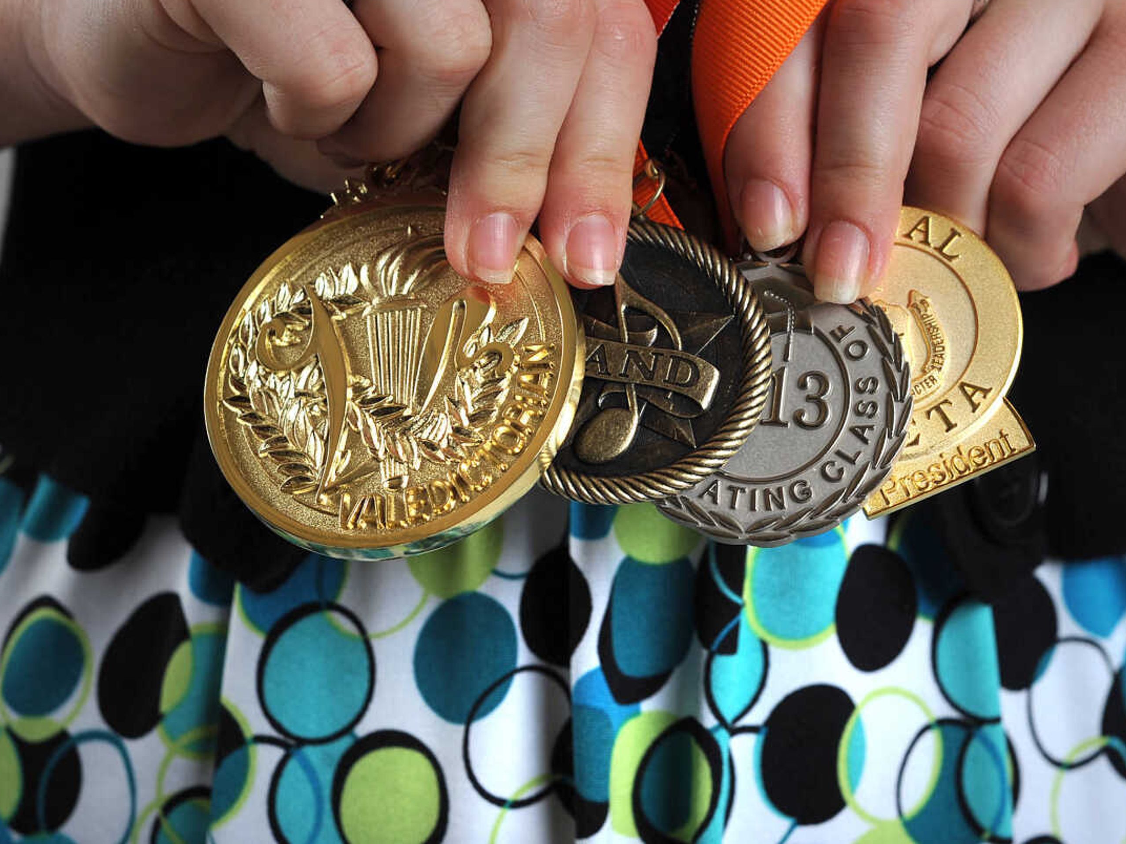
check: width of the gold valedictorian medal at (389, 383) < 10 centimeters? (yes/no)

Yes.

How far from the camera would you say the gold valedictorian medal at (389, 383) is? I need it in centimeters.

29.7

